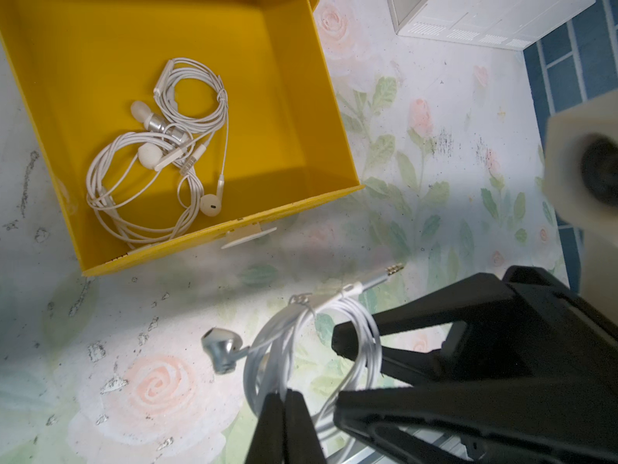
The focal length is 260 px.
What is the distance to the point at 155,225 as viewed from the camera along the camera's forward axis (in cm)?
17.8

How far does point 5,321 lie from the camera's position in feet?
0.439

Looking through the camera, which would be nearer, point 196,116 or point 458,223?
point 196,116

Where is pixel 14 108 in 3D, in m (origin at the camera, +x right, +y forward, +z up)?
(-0.187, 0.151, 0.074)

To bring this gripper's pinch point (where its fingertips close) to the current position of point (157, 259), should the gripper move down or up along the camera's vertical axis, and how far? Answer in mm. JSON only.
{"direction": "up", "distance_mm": 37}

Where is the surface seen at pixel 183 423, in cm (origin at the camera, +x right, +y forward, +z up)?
(-9.2, 17.3, -13.1)

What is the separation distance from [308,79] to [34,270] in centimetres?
23.1

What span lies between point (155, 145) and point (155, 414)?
17.6 cm

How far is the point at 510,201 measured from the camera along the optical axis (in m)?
0.446

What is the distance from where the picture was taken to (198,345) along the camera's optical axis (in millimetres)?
186

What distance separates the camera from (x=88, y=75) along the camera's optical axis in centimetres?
16.8

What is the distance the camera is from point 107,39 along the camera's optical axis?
6.99 inches

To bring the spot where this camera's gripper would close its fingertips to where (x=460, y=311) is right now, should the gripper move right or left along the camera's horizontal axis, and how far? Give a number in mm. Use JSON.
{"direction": "right", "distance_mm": 78}

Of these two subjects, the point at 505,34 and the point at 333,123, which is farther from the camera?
the point at 505,34

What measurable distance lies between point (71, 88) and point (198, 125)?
0.267ft

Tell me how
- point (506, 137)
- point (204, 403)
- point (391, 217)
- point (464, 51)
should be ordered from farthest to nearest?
point (506, 137), point (464, 51), point (391, 217), point (204, 403)

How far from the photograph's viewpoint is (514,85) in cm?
49.5

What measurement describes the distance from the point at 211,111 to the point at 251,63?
0.062 meters

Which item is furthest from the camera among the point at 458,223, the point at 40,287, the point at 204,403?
the point at 458,223

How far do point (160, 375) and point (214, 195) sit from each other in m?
0.128

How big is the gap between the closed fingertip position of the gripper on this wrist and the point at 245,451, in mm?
152

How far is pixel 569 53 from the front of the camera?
52.0cm

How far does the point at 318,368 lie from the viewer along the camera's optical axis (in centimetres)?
23.4

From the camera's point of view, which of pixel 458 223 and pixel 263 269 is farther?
pixel 458 223

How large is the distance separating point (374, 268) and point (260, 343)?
0.206m

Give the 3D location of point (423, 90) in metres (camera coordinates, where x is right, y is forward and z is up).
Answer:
(0.146, 0.366, 0.170)

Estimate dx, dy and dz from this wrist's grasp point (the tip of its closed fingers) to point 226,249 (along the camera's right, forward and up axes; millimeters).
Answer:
(-59, 115, 42)
